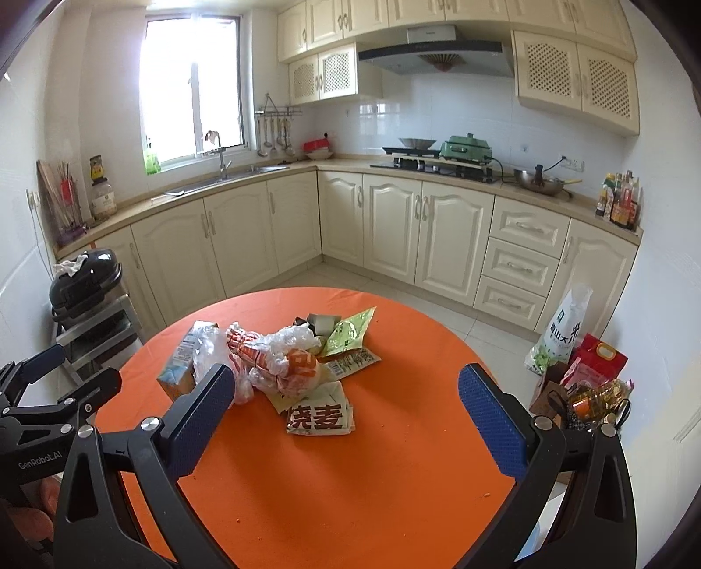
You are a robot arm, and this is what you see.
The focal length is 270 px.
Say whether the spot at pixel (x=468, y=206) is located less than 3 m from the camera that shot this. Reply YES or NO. YES
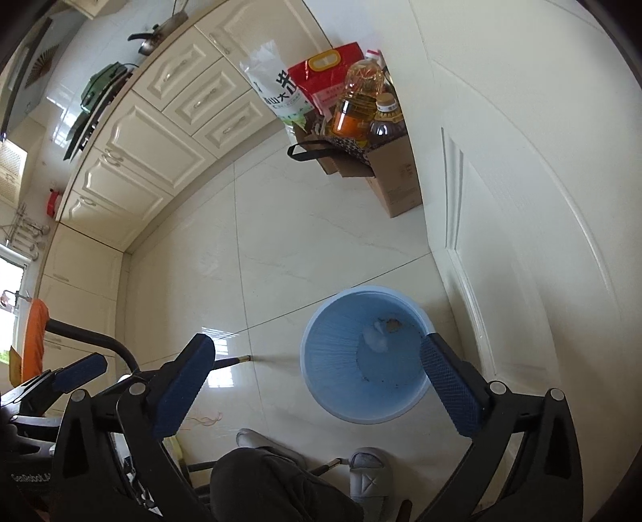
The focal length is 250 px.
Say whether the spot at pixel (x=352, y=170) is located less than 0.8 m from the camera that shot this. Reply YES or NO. YES
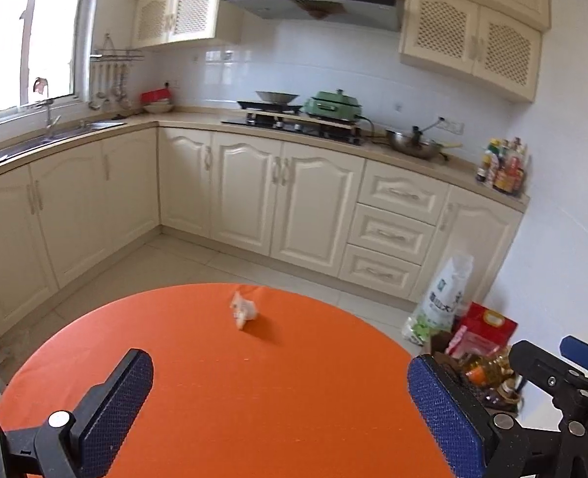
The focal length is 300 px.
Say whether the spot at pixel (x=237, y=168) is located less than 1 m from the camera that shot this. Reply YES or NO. NO
